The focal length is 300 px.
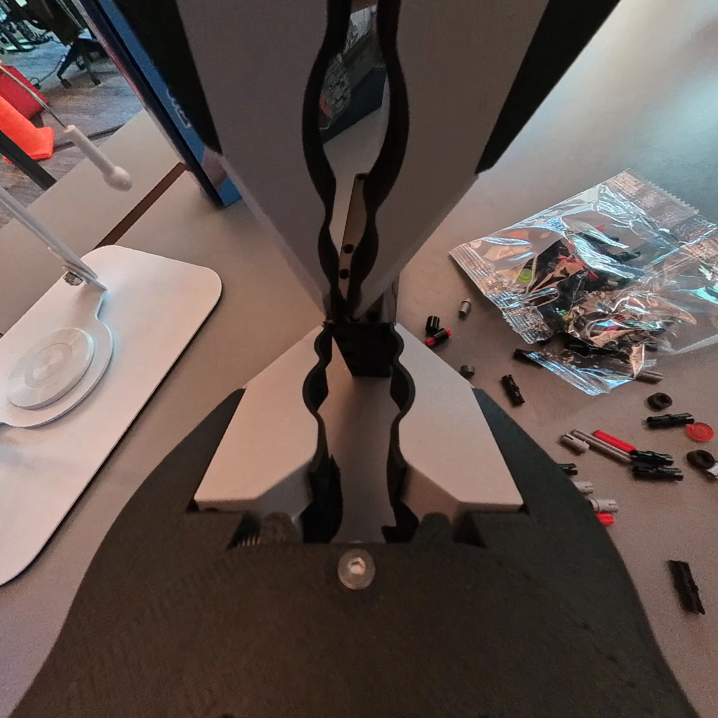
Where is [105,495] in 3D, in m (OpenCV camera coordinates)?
(-0.146, 0.078, 0.173)

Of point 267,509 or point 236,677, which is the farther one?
point 267,509

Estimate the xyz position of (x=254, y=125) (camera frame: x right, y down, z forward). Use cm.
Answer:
(-2.1, -4.8, 6.2)

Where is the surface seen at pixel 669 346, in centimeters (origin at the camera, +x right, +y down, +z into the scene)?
(15.7, -0.7, 15.2)

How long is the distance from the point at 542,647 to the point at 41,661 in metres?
0.23

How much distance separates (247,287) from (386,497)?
0.18 metres

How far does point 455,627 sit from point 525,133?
0.33m

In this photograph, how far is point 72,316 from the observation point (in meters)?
0.24

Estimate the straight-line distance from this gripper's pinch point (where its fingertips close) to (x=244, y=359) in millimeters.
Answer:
91

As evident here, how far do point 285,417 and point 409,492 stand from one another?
0.04 m

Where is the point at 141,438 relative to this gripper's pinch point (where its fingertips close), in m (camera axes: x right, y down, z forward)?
(-0.135, 0.064, 0.035)

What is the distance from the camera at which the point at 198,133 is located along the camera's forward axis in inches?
2.47

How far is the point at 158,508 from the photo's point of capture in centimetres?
6.2

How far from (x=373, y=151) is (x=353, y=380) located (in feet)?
0.75

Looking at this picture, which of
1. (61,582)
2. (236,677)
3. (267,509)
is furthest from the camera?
(61,582)

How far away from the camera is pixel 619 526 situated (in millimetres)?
127

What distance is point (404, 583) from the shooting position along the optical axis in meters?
0.05

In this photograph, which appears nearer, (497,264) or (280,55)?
(280,55)

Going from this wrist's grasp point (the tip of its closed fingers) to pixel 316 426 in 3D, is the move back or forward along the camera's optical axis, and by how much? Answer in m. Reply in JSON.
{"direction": "back", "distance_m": 0.071}

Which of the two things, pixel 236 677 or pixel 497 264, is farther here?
pixel 497 264

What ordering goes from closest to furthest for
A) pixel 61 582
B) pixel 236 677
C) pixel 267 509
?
pixel 236 677 < pixel 267 509 < pixel 61 582

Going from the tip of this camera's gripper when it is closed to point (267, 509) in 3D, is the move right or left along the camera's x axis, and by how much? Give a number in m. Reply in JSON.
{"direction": "left", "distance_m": 0.019}

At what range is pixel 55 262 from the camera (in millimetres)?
289

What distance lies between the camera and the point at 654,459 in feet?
0.43

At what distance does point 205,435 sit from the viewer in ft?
0.26

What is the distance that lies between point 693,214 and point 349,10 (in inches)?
8.76

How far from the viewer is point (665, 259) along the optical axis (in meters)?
0.17
